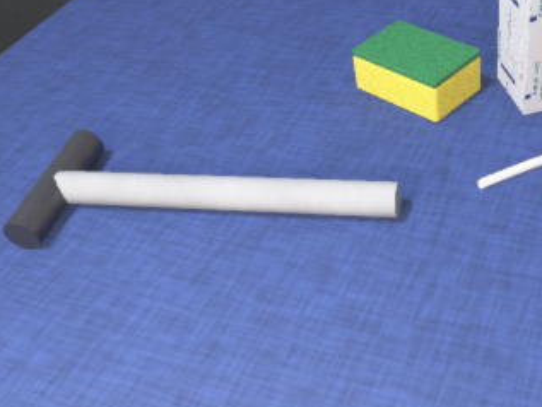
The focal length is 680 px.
Query: Check the photo: how much farther is the surface at column 14, row 19 than the hammer near column 183, row 192 in cm?
Result: Approximately 137.3 cm
Query: Can you tell how much farther the camera is from the surface at column 438, row 74 than from the surface at column 342, row 288 in cm?
Result: Approximately 9.3 cm
Query: From the camera, how far is the surface at column 65, row 88 in cm?
Result: Approximately 70.9 cm
Query: Estimate the distance that separates the hammer near column 183, row 192 and the surface at column 445, row 43. Give it in cm.
Result: Approximately 24.6 cm
Query: What's the depth to the surface at column 100, row 41 in cm?
Result: Approximately 76.8 cm
Query: Find the distance between the surface at column 530, row 110 and the camera. Give it in cm.
Result: Approximately 53.2 cm
Query: Give me the depth of the surface at column 445, row 43. Give it in cm.
Result: Approximately 56.5 cm
